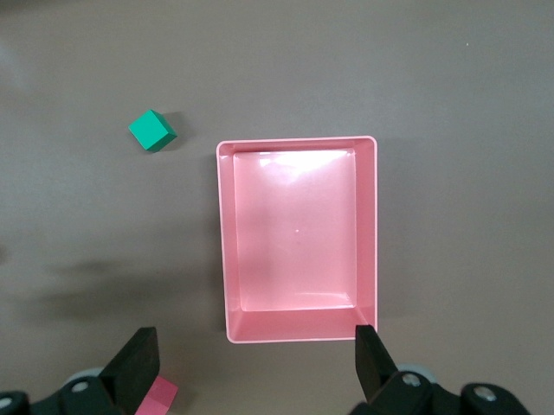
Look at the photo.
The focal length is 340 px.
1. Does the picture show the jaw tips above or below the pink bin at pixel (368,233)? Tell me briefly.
The jaw tips appear below the pink bin at pixel (368,233) in the picture.
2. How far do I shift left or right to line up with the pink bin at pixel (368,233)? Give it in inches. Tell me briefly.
Estimate: 6.4 inches right.
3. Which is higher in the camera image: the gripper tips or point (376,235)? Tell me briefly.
Point (376,235) is higher in the camera image.
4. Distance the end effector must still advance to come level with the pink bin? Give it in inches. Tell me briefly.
Roughly 15.2 inches.
